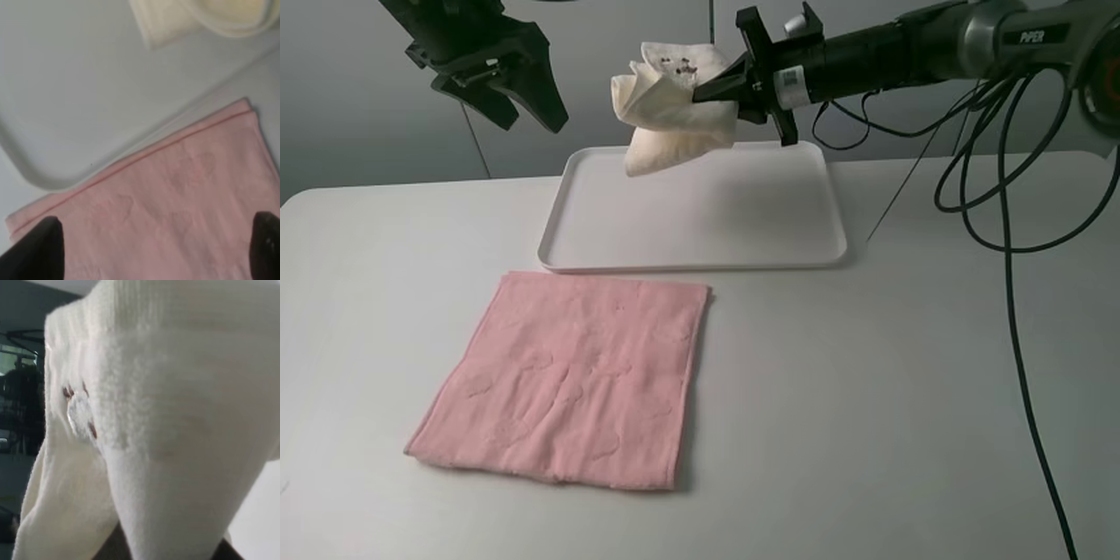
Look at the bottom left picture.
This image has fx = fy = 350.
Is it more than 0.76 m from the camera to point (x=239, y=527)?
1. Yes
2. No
2
